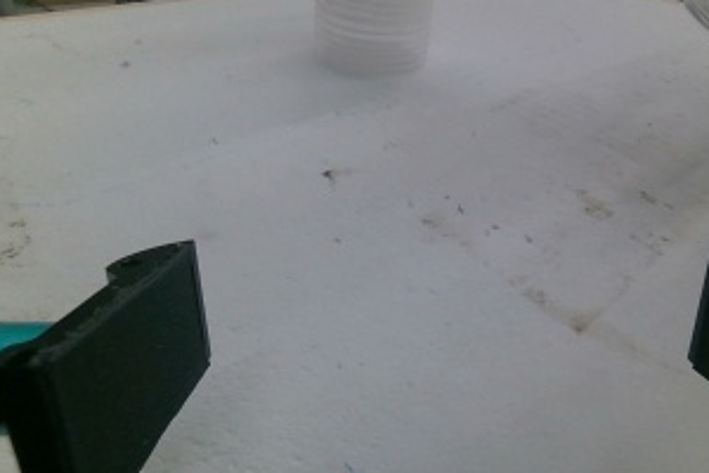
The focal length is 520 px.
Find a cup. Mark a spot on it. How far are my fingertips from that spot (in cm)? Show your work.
Where the fingertips would meet: pixel (445, 289), depth ≈ 11.4 cm
Cup: pixel (372, 3), depth ≈ 27.7 cm
Forward = object depth - fingertip depth = 27.7 - 11.4 = 16.3 cm
Right of the fingertips ≈ -2.6 cm
Down from the fingertips ≈ -14.4 cm
Distance = √(forward² + right² + down²) = √(16.3² + (-2.6)² + (-14.4)²) = 21.9 cm
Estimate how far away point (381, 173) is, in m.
0.229
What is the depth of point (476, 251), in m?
0.196
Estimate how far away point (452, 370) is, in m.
0.153
